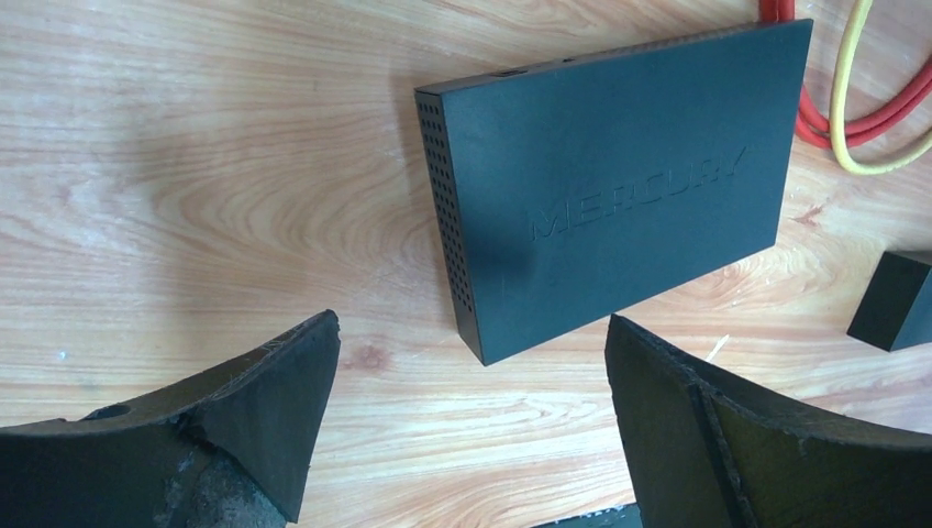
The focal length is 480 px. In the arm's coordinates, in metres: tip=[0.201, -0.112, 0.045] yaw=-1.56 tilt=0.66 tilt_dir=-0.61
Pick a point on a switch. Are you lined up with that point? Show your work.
Switch: at (616, 198)
Spot straight below the gripper: (427, 278)
Error right in the picture ≈ 0.065 m
Error up in the picture ≈ 0.031 m
Picture right, in the arm's axes = (cos(yaw), sin(yaw)) = (cos(-1.56), sin(-1.56)) = (0.011, -1.000)
Picture up, in the arm's axes = (-sin(yaw), cos(yaw)) = (1.000, 0.011)
Move = error right · picture right + error up · picture up = 0.065 · (0.011, -1.000) + 0.031 · (1.000, 0.011) = (0.032, -0.065) m
Target = tip + move = (0.201, -0.112) + (0.032, -0.065) = (0.233, -0.177) m
Distance to move = √(0.032² + (-0.065)²) = 0.072 m
Lined up (within 0.02 m)? 0.072 ≥ 0.02, so no
